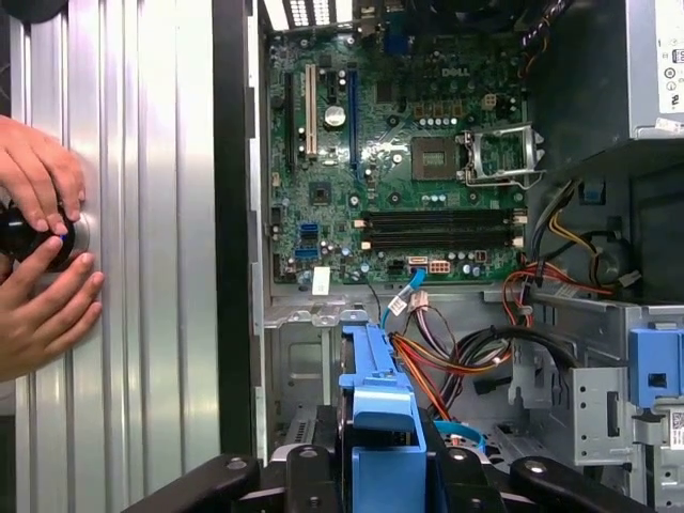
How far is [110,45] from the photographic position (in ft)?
1.41

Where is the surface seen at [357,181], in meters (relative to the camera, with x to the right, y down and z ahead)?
(0.015, -0.077, 0.406)

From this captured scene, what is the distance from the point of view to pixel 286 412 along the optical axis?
16.49 inches

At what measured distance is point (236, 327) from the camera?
9.92 inches

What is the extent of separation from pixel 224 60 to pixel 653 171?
362 mm

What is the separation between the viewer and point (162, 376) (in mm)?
429

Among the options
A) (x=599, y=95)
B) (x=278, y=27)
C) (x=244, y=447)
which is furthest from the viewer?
(x=278, y=27)

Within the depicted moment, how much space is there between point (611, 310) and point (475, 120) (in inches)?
8.59

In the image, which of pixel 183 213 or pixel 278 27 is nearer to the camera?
pixel 278 27

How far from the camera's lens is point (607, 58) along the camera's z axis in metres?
0.28

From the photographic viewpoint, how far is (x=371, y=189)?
1.330 feet

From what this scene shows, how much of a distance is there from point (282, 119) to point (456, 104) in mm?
168

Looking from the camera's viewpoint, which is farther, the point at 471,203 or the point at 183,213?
the point at 183,213

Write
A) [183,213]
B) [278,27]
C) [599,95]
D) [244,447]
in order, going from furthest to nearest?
1. [183,213]
2. [278,27]
3. [599,95]
4. [244,447]

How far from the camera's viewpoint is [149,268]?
43.0 centimetres

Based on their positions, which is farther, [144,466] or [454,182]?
[144,466]

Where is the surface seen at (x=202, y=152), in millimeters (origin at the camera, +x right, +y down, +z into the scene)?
(-142, -112, 430)

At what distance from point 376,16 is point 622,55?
202mm

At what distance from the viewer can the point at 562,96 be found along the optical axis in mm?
343

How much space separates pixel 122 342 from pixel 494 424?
0.38m

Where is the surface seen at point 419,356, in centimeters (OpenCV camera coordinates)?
(6.4, 7.8, 35.0)

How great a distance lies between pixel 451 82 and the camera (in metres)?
0.40

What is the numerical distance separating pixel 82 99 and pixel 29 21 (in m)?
0.10
